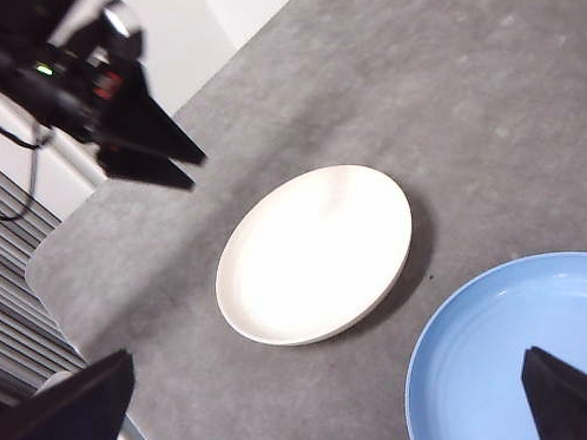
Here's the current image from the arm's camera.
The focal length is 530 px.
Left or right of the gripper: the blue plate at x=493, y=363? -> right
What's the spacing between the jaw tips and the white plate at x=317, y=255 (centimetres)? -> 38.0 centimetres
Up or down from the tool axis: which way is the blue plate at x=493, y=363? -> down
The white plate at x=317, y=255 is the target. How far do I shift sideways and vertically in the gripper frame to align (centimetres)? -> 1.0 centimetres to the left and 12.6 centimetres down
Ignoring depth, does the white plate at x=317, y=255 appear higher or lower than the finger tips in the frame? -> higher
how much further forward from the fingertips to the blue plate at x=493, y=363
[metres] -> 0.207 metres
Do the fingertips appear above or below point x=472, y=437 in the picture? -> above
